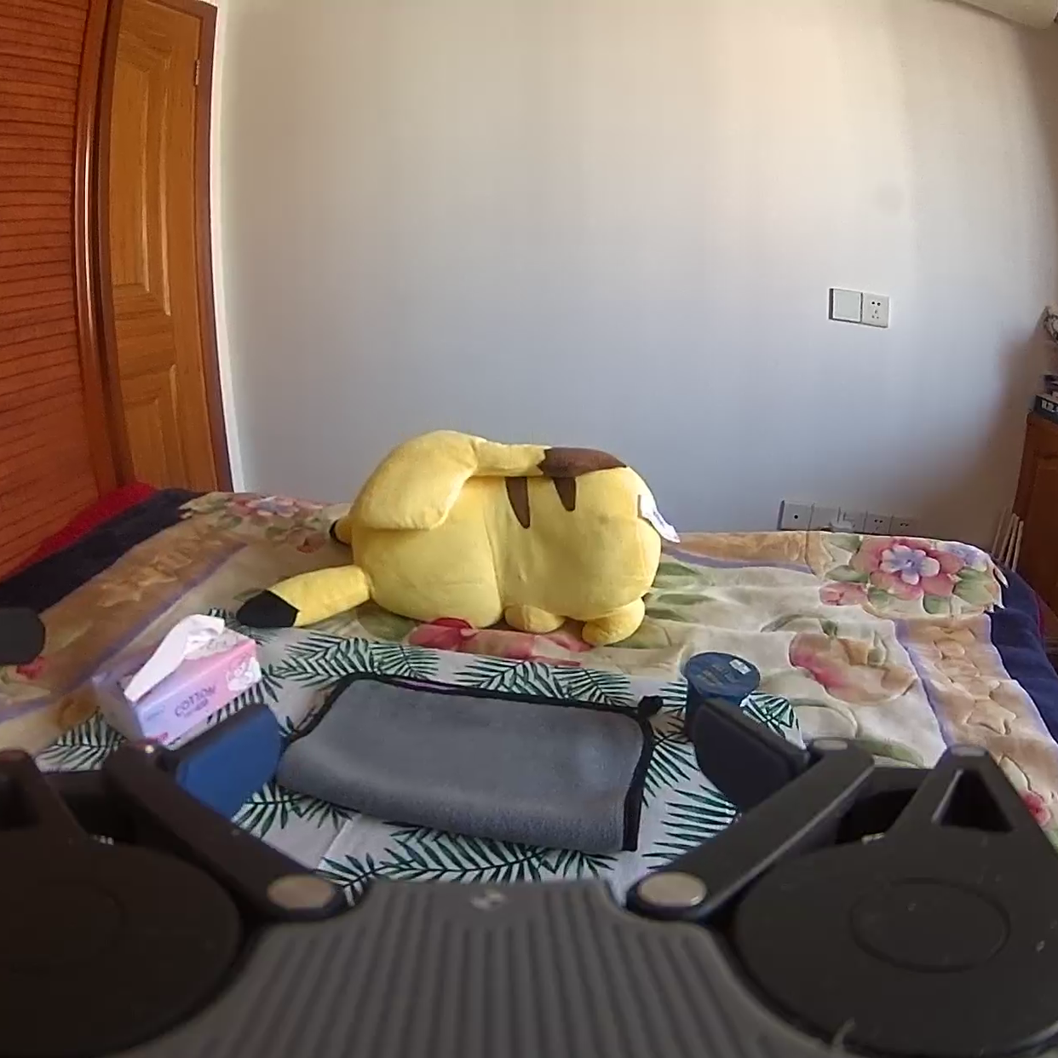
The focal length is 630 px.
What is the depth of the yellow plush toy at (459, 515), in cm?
73.6
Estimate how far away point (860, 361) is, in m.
1.35
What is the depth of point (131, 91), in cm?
119.0
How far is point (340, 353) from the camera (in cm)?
175.7
